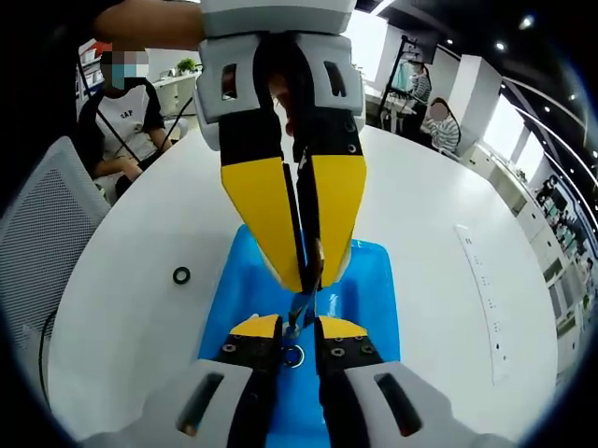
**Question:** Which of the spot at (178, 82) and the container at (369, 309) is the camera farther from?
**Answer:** The spot at (178, 82)

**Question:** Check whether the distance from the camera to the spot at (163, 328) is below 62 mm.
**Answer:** Nope

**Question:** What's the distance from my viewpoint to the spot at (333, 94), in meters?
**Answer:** 0.072 m

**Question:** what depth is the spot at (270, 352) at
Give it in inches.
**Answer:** 2.7 in

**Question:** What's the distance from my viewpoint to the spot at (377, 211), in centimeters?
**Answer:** 27.3 cm

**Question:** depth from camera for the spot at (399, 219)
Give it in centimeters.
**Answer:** 26.8 cm

